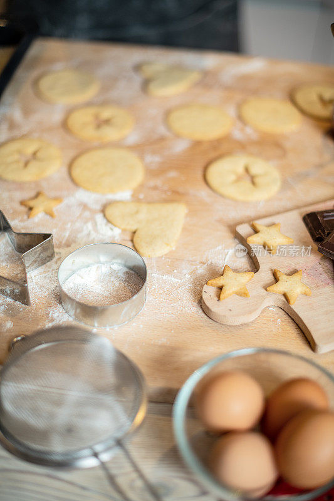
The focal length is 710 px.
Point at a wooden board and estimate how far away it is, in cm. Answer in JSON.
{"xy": [287, 263], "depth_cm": 62.9}
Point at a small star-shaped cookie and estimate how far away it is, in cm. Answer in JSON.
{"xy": [232, 283], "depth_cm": 60.2}
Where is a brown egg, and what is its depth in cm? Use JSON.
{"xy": [229, 402], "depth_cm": 47.6}
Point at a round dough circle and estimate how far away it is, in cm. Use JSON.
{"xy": [239, 186], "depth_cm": 71.4}
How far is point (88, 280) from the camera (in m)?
0.619
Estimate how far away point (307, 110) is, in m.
0.822
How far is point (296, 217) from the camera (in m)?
0.671
